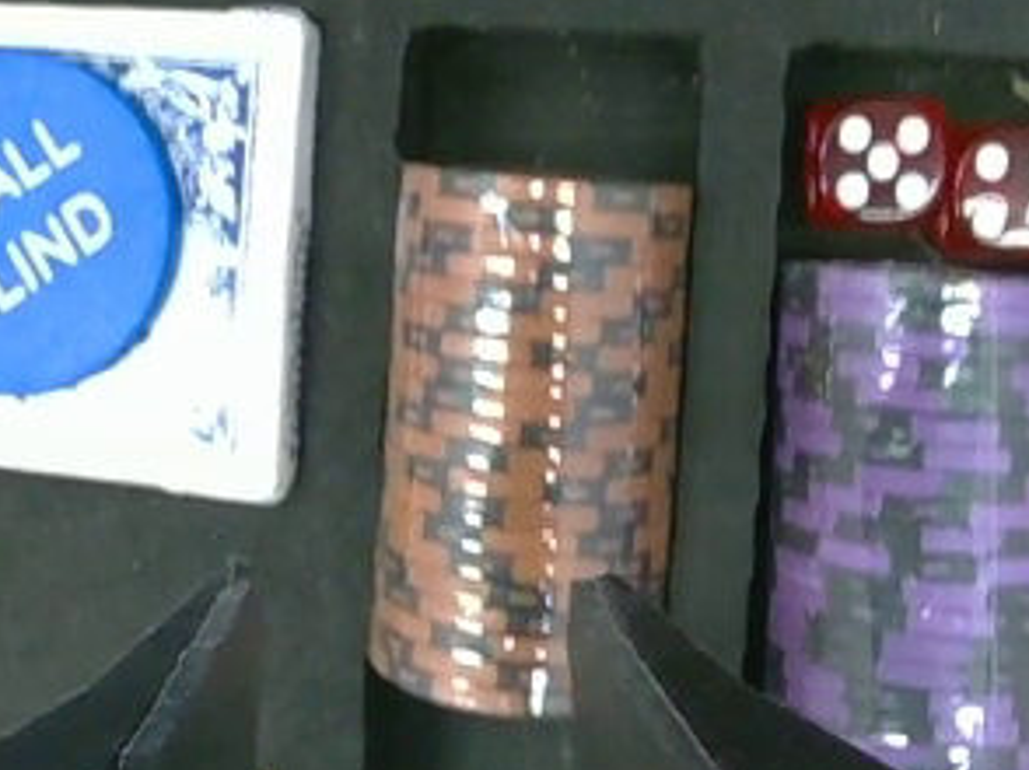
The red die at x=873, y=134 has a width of 0.7 in.
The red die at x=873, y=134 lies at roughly 8.0 in from the camera.
